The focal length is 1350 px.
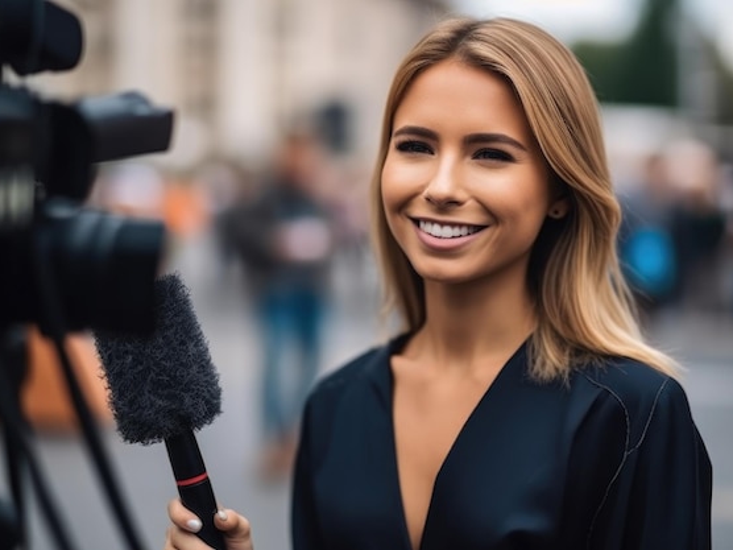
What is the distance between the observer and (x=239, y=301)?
17560 mm

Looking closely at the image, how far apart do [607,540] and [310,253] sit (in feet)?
19.3

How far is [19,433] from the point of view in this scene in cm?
126

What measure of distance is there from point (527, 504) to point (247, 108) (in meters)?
51.5

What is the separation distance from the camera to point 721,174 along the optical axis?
60.4ft

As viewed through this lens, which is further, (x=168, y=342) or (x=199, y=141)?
(x=199, y=141)

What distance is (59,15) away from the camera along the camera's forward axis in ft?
5.09

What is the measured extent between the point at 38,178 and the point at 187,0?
172 ft

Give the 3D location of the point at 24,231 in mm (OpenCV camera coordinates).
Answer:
(-328, -42, 1295)

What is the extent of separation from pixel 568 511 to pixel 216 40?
51.7 meters

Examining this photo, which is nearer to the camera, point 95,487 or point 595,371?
point 595,371

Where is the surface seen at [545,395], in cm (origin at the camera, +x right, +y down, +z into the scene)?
(28, 19, 208)

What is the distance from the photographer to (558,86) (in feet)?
6.88

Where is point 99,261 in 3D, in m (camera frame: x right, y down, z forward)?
(-0.27, -0.01, 1.35)

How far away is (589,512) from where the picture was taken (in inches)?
77.2

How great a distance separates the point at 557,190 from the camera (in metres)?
2.19

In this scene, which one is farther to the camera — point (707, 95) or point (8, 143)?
point (707, 95)

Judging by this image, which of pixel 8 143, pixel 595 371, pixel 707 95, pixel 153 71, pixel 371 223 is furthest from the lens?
pixel 707 95

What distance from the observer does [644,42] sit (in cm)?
7663

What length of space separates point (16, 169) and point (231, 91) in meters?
52.1

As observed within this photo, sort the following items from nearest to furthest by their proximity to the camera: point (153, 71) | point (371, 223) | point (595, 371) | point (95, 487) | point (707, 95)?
point (595, 371) < point (371, 223) < point (95, 487) < point (153, 71) < point (707, 95)

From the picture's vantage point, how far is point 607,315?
2.20 m

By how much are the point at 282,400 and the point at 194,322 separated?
5969 millimetres
